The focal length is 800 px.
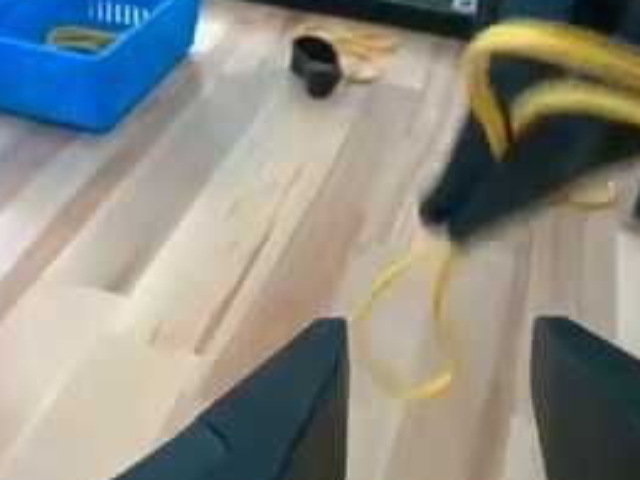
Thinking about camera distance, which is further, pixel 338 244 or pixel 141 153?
pixel 141 153

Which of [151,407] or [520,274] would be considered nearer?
[151,407]

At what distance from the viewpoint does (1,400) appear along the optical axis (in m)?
0.325

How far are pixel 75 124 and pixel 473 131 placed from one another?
0.356 m

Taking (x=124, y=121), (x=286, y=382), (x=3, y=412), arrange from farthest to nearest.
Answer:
(x=124, y=121)
(x=3, y=412)
(x=286, y=382)

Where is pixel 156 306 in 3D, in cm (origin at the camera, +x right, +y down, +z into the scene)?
(-7.3, 3.0, 36.8)

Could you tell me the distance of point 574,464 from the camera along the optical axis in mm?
87

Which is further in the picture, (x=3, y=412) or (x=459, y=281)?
(x=459, y=281)

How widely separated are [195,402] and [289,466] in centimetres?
26.9

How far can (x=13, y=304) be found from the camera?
0.365 m

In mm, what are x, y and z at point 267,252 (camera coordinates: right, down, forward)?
(-26, 6, 400)

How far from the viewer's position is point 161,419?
320mm

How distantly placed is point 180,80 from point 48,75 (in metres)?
0.103

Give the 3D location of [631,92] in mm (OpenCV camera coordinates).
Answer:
(64, -30, 160)

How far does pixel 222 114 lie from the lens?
0.499 meters

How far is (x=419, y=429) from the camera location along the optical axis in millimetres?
320

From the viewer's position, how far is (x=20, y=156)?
0.454 m

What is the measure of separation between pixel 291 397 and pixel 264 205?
352 mm

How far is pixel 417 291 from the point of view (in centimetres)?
38.2

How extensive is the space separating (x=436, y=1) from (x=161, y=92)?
228mm

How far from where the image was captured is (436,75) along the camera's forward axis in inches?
21.64

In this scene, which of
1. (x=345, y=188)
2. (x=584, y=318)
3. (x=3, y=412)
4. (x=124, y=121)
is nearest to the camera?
(x=3, y=412)
